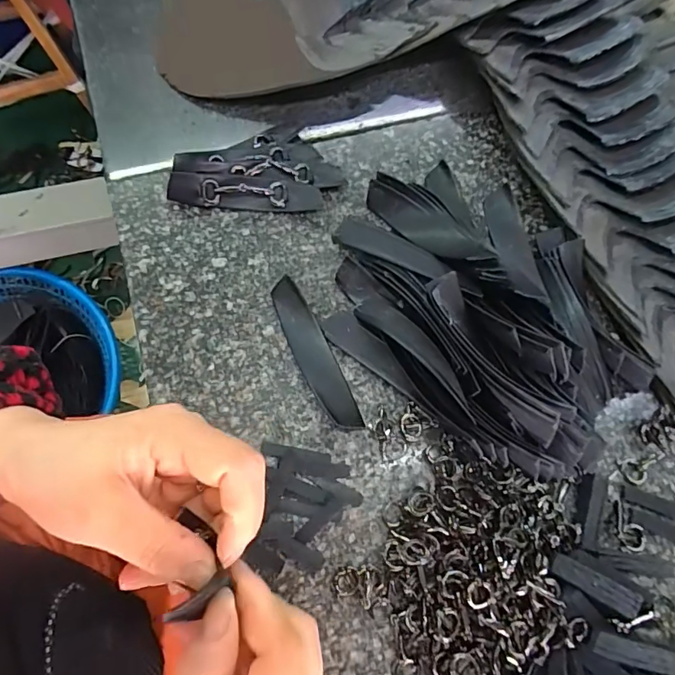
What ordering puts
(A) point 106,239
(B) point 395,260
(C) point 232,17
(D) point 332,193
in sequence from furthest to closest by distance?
(A) point 106,239 → (C) point 232,17 → (D) point 332,193 → (B) point 395,260

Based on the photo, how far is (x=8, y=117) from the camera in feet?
3.755

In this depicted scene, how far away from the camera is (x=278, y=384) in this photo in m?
0.329

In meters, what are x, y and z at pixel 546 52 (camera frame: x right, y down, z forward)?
(0.184, -0.253, 0.438)

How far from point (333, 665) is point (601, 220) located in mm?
387

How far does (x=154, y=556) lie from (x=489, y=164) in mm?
396

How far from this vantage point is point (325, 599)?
279 millimetres

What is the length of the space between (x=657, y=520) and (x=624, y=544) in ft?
0.105

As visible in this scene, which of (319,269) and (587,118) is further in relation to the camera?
(587,118)

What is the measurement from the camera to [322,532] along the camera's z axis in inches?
11.54

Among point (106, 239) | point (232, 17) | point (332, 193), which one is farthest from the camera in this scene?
point (106, 239)

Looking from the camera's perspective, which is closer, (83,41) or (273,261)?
(273,261)

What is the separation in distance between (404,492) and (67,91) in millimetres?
1318

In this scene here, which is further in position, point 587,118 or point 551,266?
point 587,118

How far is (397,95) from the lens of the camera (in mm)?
440

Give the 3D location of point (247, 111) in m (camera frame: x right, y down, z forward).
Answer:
(-0.081, -0.198, 0.419)

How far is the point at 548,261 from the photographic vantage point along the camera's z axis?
1.177 feet

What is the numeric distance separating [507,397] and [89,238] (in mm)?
934

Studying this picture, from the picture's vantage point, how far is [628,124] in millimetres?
416

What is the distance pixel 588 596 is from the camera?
10.93 inches

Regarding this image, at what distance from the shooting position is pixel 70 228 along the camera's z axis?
3.042 feet

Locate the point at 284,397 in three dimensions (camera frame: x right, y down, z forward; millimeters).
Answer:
(-38, 42, 325)

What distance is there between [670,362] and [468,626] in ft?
0.789
